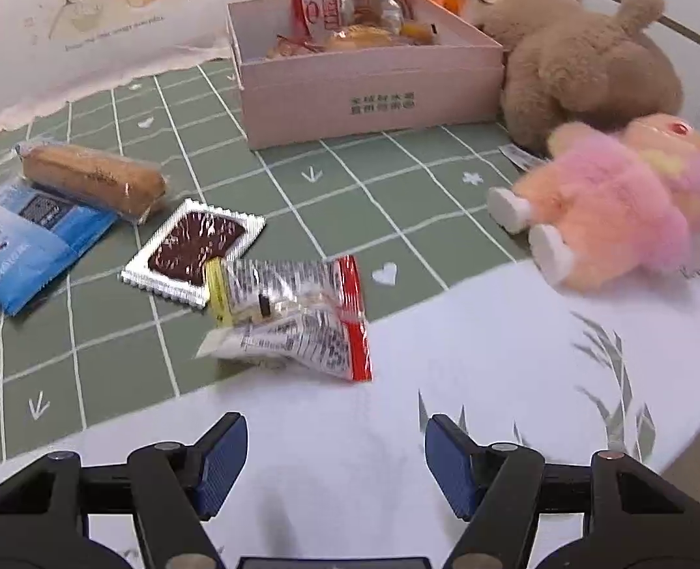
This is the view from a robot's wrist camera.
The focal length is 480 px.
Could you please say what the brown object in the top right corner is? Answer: A plush toy
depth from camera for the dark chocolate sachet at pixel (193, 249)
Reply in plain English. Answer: 10.7 inches from the camera.
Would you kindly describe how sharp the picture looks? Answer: The picture looks a little soft, with fine print hard to read.
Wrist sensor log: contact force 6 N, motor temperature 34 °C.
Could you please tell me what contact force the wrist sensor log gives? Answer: 6 N
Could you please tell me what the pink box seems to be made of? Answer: It seems to be made of cardboard.
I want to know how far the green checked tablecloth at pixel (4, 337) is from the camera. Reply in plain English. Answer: 9.1 inches, roughly.
